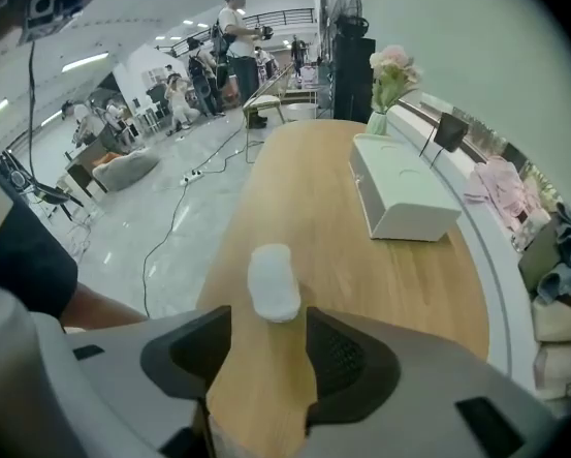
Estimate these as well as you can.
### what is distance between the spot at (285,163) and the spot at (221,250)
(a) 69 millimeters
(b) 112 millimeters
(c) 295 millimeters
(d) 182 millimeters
(c)

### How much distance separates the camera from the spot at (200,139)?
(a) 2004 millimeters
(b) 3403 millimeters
(a)

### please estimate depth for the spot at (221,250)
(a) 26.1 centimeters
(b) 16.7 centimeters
(a)

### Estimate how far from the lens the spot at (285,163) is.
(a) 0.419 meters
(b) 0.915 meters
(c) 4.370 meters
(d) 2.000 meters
(a)

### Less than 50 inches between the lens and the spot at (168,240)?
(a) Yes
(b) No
(a)

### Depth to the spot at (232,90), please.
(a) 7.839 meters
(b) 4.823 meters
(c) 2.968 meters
(c)

